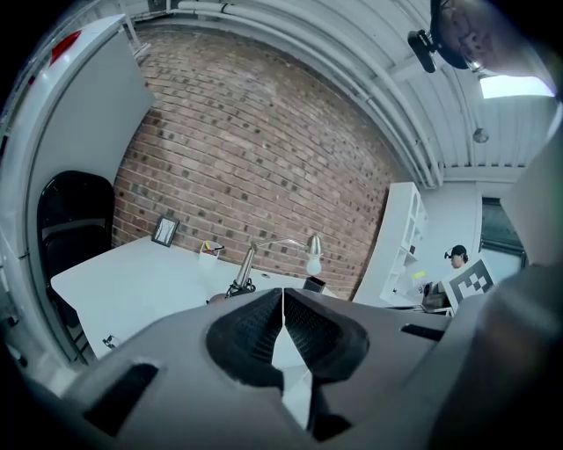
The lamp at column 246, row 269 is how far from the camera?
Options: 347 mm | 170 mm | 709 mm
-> 347 mm
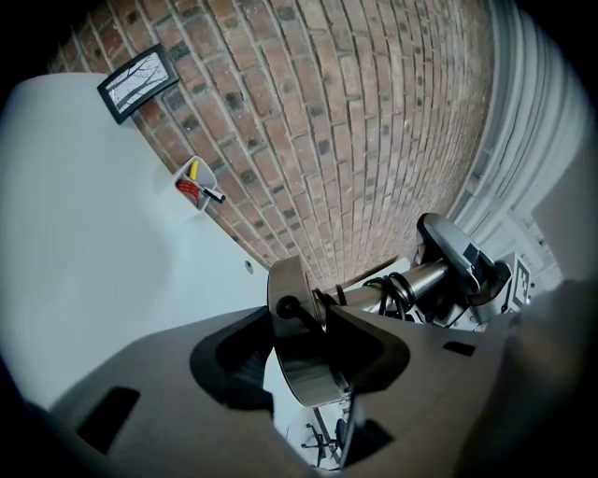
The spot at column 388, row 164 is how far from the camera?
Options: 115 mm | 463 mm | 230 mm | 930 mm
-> 463 mm
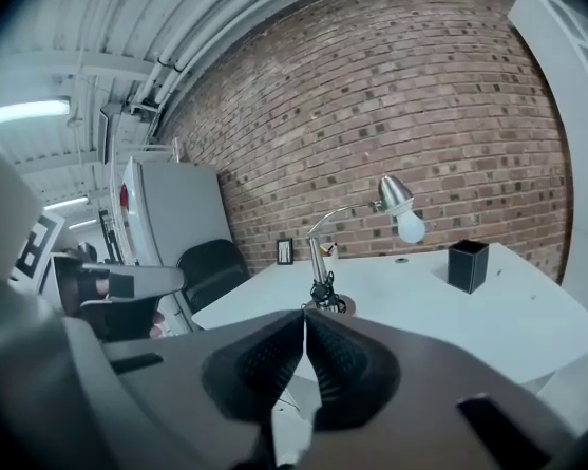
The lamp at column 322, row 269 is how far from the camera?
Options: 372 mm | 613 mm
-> 372 mm
